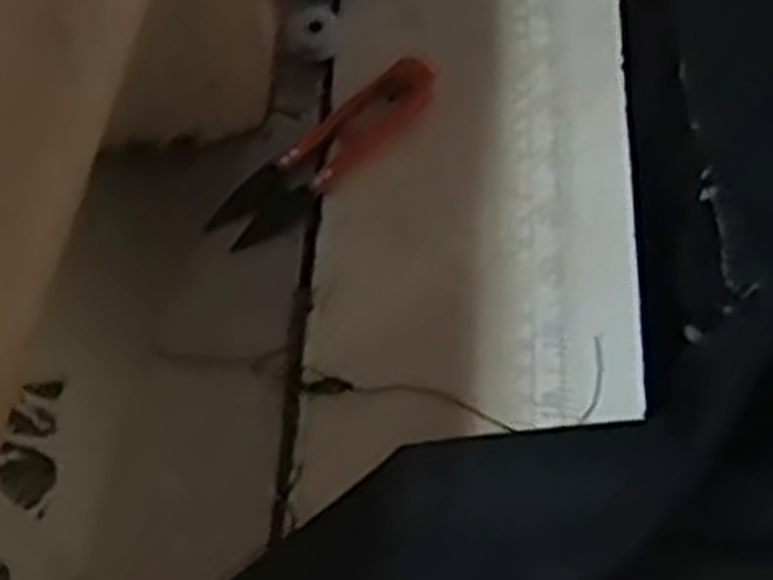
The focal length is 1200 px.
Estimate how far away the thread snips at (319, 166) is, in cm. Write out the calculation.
Endpoints: (230, 247), (435, 74)
True size ≈ 9.7 cm
Size in pixels = √((435 - 230)² + (247 - 74)²) = 268 px
Distance from the camera = focal length × true size / size in pixels = 1200 × 9.7 / 268 = 43.4 cm
